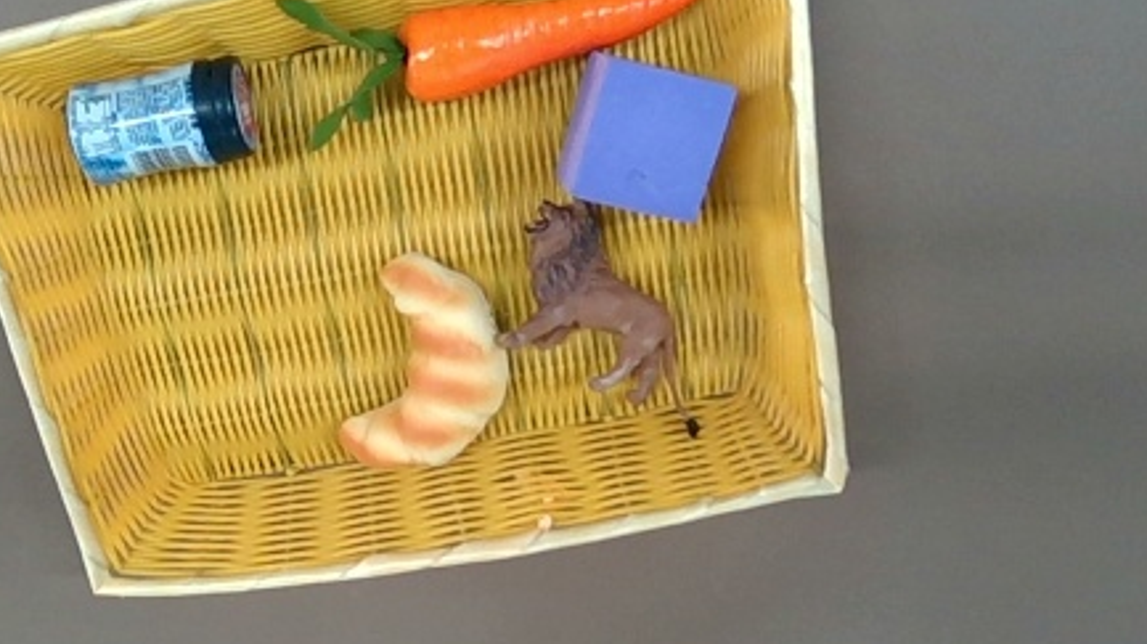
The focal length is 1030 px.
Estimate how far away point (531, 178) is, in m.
0.516
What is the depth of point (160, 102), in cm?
46.5
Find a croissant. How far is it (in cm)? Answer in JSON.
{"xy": [456, 367], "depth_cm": 50.9}
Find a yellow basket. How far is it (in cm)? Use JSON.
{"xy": [197, 316], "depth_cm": 54.6}
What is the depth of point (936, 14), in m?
0.486
